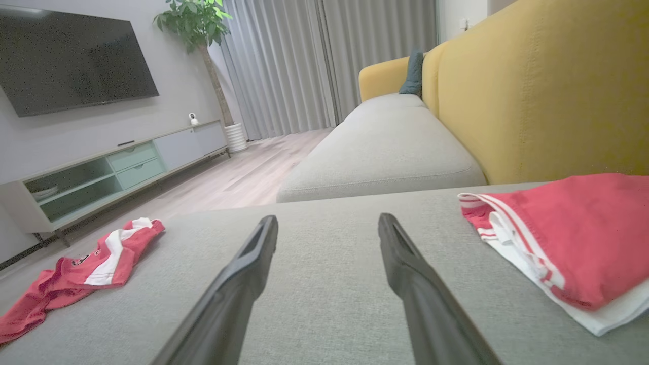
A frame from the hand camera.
Q1. Of pixel (327, 86) and pixel (263, 152), which has the smaller depth?
A1. pixel (263, 152)

Q2. Depth to pixel (466, 301), please.
A2. 21.1cm

Q3. Of pixel (183, 141) and pixel (338, 203), which sits deeper in the scene?
A3. pixel (183, 141)

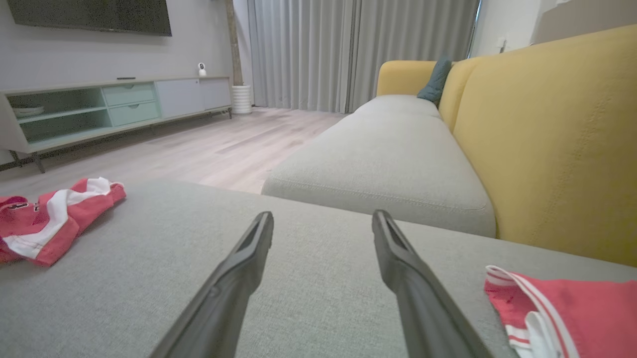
Q4. Of pixel (162, 66) and pixel (207, 69), which has the smaller depth?
A4. pixel (162, 66)

Q5. Depth to pixel (494, 233), please.
A5. 51.9cm

Q6. Of pixel (483, 175) and pixel (233, 215), which sits deeper in the scene?
A6. pixel (483, 175)

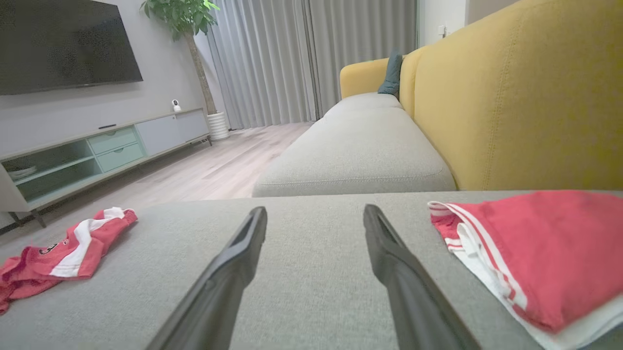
Q7. Of pixel (532, 259) and pixel (164, 331), which has the smaller depth?
A7. pixel (164, 331)

Q8. Depth to pixel (412, 38), please.
A8. 311.6cm

Q9. Of pixel (106, 306) and pixel (511, 242), which sits deeper in the scene?
A9. pixel (106, 306)

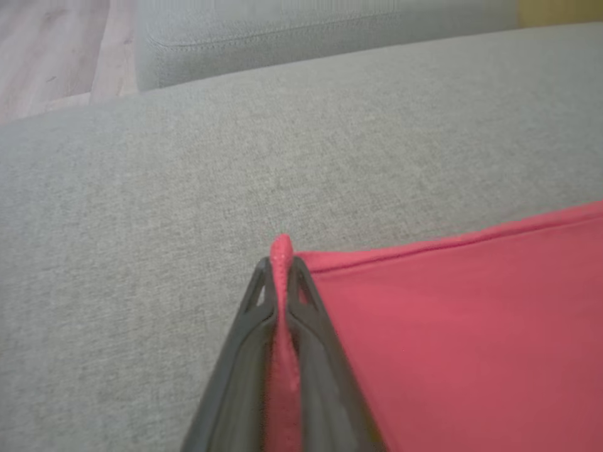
Q10. Of pixel (588, 383) and pixel (466, 152), which has the smaller depth?
A10. pixel (588, 383)

Q11. Depth to pixel (100, 306), please.
A11. 11.6cm

Q12. Of pixel (521, 179) and pixel (543, 47), which sits deeper in the scene?
A12. pixel (543, 47)

